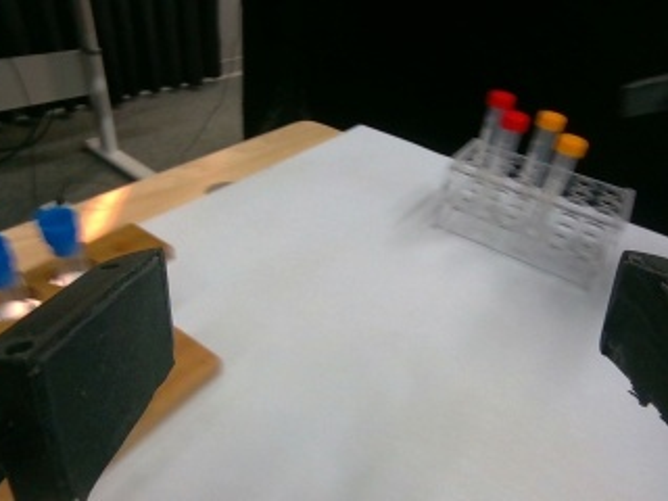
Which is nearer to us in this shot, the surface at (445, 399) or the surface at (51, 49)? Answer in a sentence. Between the surface at (445, 399) and the surface at (51, 49), the lens is nearest to the surface at (445, 399).
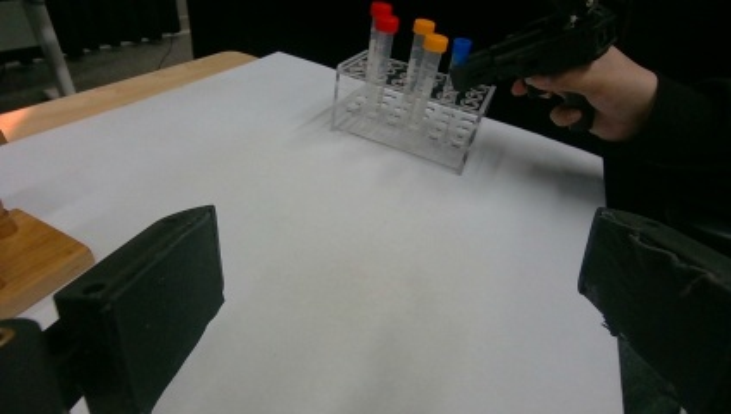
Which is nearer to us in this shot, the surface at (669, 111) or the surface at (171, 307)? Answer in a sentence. Between the surface at (669, 111) and the surface at (171, 307), the lens is nearest to the surface at (171, 307).
